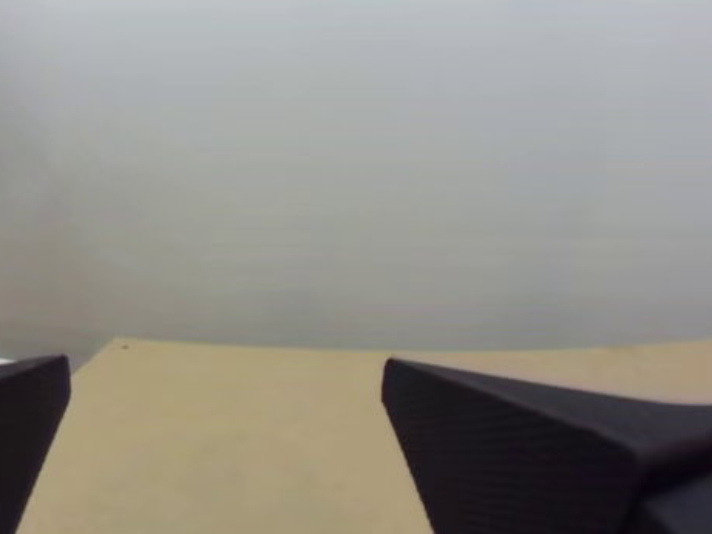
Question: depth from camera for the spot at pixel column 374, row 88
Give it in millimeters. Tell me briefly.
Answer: Approximately 632 mm.

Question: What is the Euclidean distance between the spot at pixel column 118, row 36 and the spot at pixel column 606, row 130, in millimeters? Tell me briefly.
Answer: Approximately 668 mm.

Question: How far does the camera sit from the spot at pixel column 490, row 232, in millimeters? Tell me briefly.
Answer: Somewhere near 685 mm.

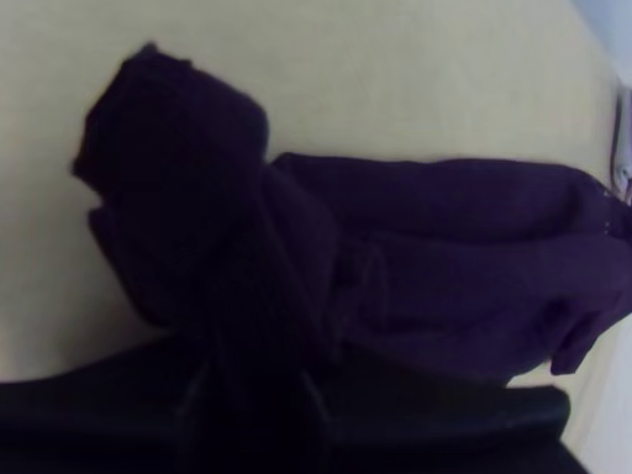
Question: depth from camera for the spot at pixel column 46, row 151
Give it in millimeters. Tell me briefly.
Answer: Approximately 101 mm.

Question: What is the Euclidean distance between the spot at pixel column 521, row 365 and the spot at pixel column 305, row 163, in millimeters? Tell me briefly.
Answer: Approximately 213 mm.

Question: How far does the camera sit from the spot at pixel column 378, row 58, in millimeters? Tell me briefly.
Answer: Somewhere near 174 mm.

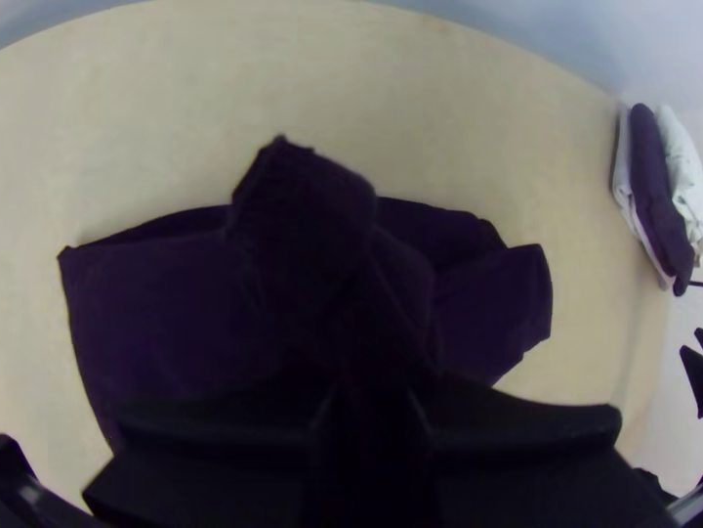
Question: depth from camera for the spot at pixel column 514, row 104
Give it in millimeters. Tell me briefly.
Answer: Approximately 285 mm.

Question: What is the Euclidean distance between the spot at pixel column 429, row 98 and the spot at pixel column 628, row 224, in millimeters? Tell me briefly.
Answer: Approximately 371 mm.

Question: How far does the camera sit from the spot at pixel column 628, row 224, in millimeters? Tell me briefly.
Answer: Somewhere near 371 mm.

